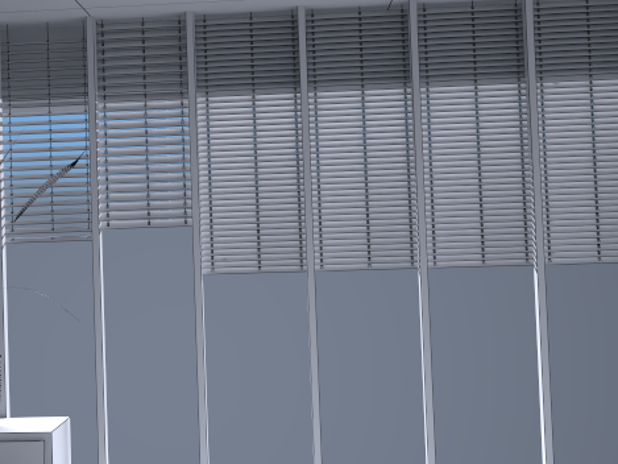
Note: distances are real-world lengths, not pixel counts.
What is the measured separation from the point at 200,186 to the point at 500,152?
6.34ft

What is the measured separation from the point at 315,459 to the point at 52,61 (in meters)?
3.10

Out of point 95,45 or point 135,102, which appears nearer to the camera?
point 95,45

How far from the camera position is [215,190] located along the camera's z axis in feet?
24.9

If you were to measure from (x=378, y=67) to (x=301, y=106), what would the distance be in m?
0.58

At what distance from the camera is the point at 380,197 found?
762 cm

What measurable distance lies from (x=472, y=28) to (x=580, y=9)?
0.69 metres

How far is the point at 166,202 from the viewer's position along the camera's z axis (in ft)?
25.0

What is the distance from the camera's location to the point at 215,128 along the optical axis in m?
7.60

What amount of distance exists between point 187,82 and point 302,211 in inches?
44.2

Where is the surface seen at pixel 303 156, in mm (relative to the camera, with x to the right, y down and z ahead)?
(-38, -488, 7476)

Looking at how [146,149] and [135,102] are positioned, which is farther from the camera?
[135,102]

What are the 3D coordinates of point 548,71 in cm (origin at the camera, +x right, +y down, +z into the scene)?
(152, -103, 764)

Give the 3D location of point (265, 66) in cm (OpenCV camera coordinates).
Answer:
(-29, -109, 761)

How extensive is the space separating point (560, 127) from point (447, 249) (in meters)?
1.06

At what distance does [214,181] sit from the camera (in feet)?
24.9

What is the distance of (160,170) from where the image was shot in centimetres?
758

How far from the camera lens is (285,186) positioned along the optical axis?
25.0ft

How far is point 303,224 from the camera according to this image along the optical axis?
24.9 feet

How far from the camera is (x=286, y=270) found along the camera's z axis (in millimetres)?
7592
